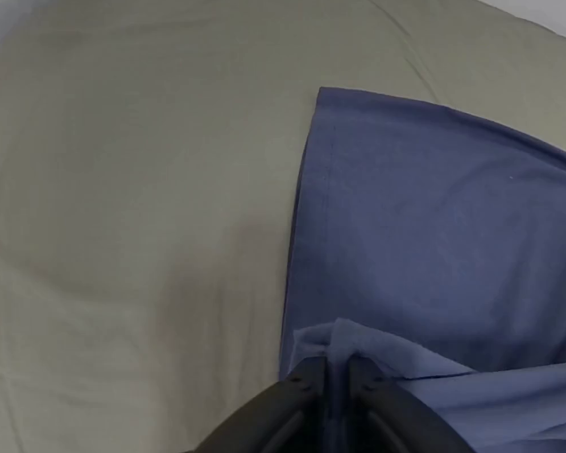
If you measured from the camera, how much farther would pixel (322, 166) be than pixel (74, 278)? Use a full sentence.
The range offset of pixel (322, 166) beyond pixel (74, 278) is 4.4 centimeters.
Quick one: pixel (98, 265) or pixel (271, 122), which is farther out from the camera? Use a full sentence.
Out of pixel (271, 122) and pixel (98, 265), the one further from the camera is pixel (271, 122).
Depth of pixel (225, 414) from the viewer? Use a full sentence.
From the lens, pixel (225, 414) is about 14.9 centimeters away.
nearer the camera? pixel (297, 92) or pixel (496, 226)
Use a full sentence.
Comparing pixel (297, 92) with pixel (496, 226), the nearer to the camera is pixel (496, 226).
